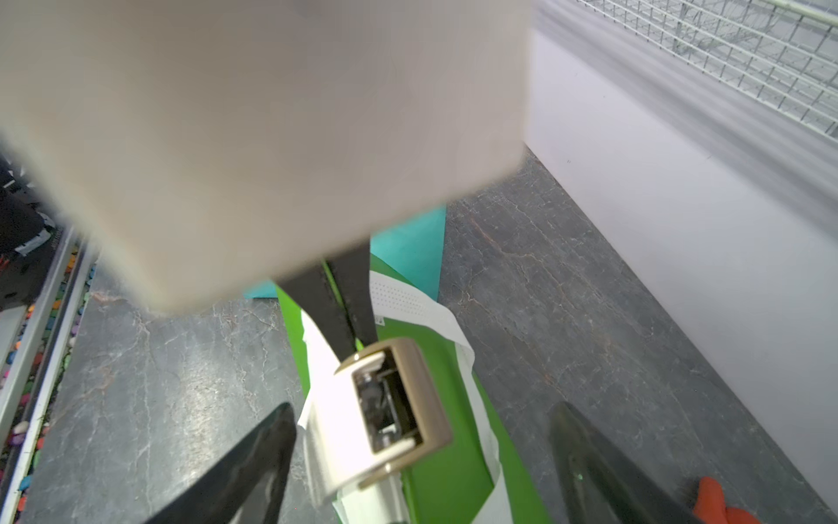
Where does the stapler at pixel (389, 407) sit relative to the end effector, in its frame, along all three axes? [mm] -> 9 mm to the left, 22 mm up and 12 mm back to get there.
